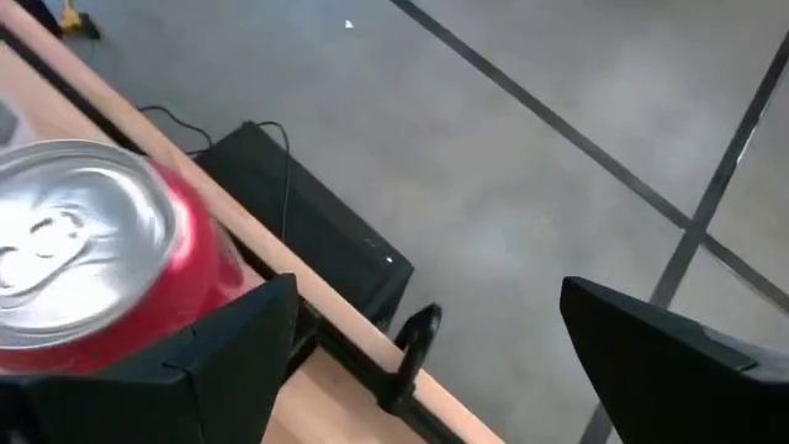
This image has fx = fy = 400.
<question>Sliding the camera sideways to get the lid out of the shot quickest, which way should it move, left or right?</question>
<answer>right</answer>
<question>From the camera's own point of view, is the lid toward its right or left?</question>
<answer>left</answer>
